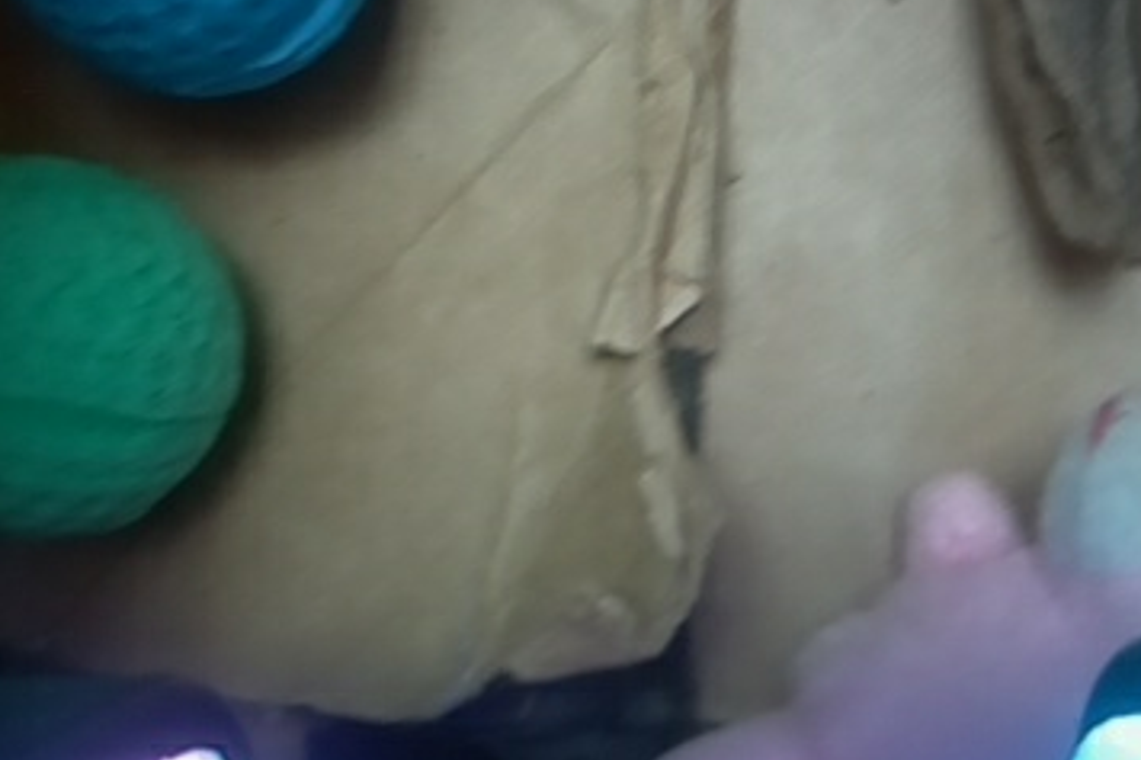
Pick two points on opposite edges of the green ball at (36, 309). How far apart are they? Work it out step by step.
Actual size ~ 3.8 cm
Edges: (36, 158), (36, 533)
Apparent size = 533 - 158 = 375 px
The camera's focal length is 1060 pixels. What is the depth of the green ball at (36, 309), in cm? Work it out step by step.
Depth = focal length * actual size / apparent size = 1060 * 3.8 / 375 = 10.7 cm
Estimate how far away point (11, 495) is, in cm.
10.1
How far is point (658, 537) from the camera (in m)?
0.098
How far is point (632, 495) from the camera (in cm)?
10.3
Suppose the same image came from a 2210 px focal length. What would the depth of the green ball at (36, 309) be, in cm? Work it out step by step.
Depth = focal length * actual size / apparent size = 2210 * 3.8 / 375 = 22.4 cm
